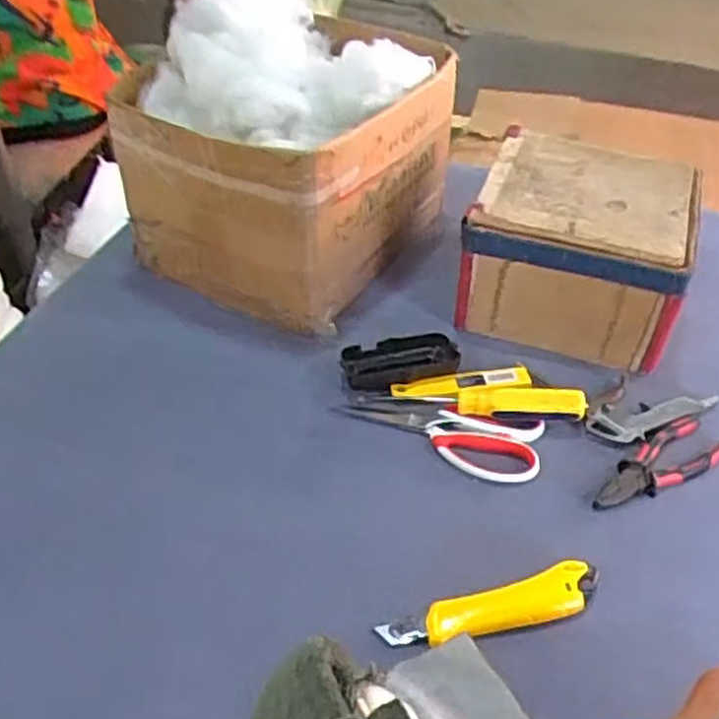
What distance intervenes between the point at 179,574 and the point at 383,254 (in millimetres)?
417

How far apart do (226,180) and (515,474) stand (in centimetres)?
36.7

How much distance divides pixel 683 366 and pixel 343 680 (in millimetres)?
549

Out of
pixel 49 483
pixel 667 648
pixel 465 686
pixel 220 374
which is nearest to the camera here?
pixel 465 686

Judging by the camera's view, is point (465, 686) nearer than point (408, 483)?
Yes

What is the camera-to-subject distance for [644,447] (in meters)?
0.67

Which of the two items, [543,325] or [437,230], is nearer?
[543,325]

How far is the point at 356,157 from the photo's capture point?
71.4cm

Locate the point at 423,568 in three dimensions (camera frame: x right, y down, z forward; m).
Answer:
(0.048, 0.159, 0.581)

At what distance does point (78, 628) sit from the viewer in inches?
21.31

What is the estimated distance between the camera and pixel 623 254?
70.4 centimetres

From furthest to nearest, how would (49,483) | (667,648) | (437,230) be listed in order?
(437,230) → (49,483) → (667,648)

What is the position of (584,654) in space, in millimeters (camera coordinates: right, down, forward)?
(161, 211, 538)

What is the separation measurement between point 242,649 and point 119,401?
0.886 feet

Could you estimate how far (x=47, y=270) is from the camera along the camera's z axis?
1.71 meters

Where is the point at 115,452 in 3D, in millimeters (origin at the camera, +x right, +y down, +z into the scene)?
(-202, 78, 655)

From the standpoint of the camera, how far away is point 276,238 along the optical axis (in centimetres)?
73.0

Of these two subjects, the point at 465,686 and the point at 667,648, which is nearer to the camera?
the point at 465,686

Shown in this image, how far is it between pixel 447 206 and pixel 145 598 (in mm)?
584

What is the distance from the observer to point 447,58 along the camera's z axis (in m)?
0.83

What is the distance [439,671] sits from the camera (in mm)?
339

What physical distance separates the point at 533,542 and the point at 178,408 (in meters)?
0.33

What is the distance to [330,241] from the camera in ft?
2.46
